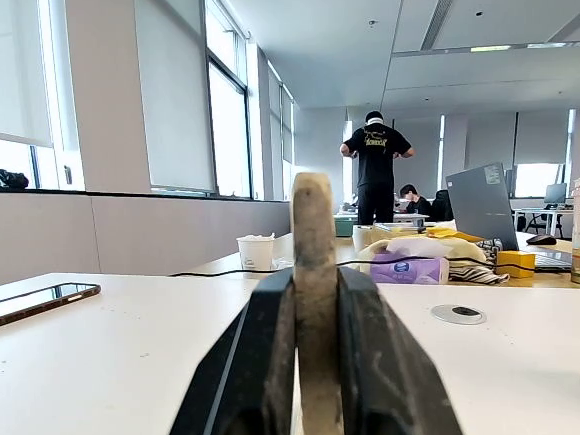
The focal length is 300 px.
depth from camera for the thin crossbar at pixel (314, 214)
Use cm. 8.0 centimeters
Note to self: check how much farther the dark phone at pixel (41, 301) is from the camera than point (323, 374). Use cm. 35.9 centimeters
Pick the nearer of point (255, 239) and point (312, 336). point (312, 336)
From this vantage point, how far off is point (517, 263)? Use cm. 58.0 centimeters
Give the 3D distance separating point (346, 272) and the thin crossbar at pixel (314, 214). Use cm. 1.9 centimeters
